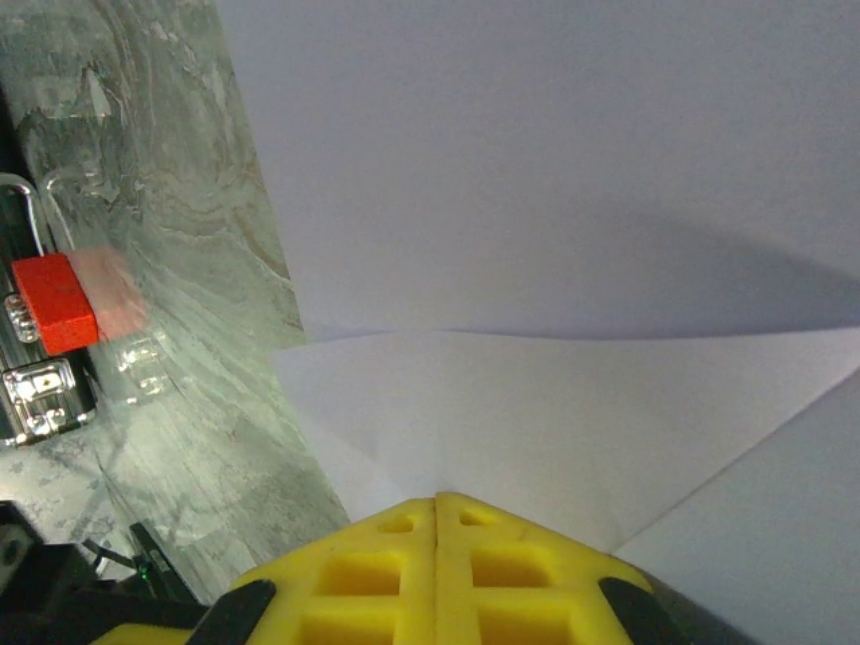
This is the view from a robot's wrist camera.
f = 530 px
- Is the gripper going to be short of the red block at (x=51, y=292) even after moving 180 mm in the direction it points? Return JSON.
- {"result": true}
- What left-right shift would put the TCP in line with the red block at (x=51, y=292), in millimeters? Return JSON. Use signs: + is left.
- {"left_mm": 243}
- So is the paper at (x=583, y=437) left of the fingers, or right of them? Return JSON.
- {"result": "right"}
